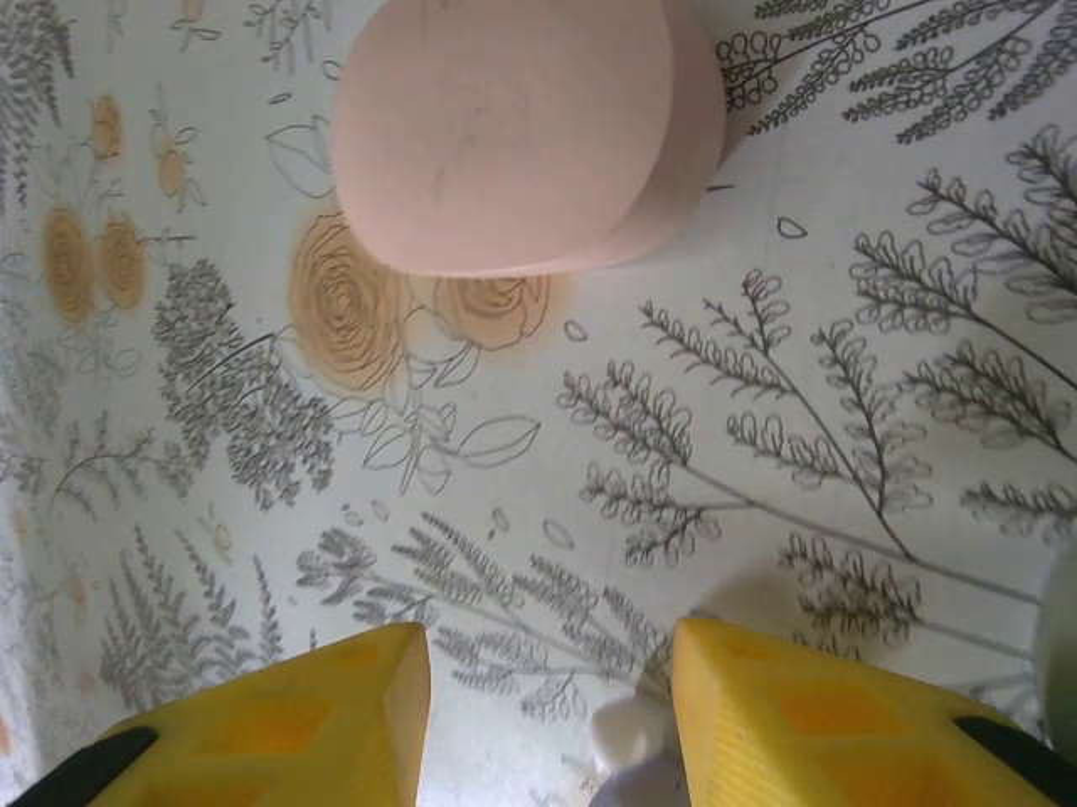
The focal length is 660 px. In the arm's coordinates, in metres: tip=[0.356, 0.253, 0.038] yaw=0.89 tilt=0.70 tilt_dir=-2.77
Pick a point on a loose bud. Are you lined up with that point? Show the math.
Loose bud: pixel (631, 740)
Where the gripper would land if lowered vertically: (632, 596)
Gap right in the picture ~ 0.000 m
Gap up in the picture ~ -0.027 m
Picture right, in the arm's axes = (cos(yaw), sin(yaw)) = (cos(0.89), sin(0.89)) = (0.629, 0.777)
Picture up, in the arm's axes = (-sin(yaw), cos(yaw)) = (-0.777, 0.629)
Move = gap right * picture right + gap up * picture up = 0.000 * (0.629, 0.777) + (-0.027) * (-0.777, 0.629) = (0.021, -0.017) m
New position = tip + move = (0.356, 0.253) + (0.021, -0.017) = (0.377, 0.236) m
Distance to move = sqrt(0.021**2 + (-0.017)**2) = 0.027 m
Lined up (within 0.02 m)? 0.027 >= 0.02, so no
